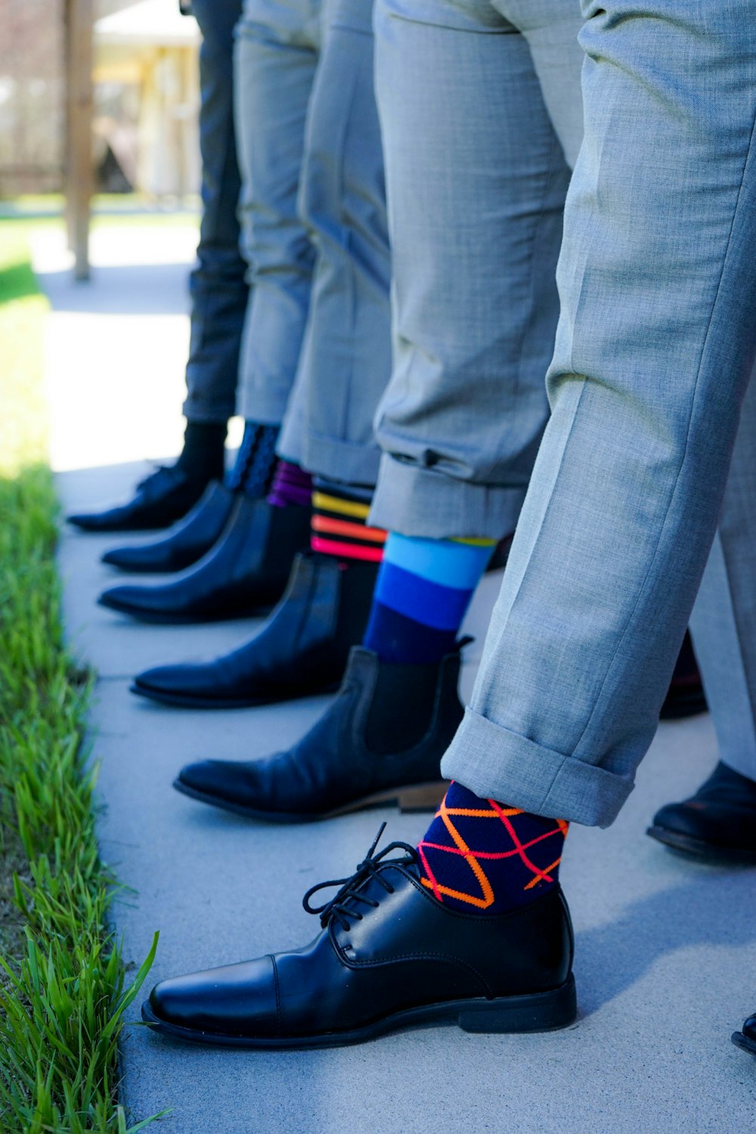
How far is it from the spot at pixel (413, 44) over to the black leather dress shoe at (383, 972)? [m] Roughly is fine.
0.7 m

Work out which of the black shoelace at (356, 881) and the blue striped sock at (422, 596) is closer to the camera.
the black shoelace

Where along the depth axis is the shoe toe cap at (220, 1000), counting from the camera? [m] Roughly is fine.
1.3 m

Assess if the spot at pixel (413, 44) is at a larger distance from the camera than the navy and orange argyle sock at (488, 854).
yes

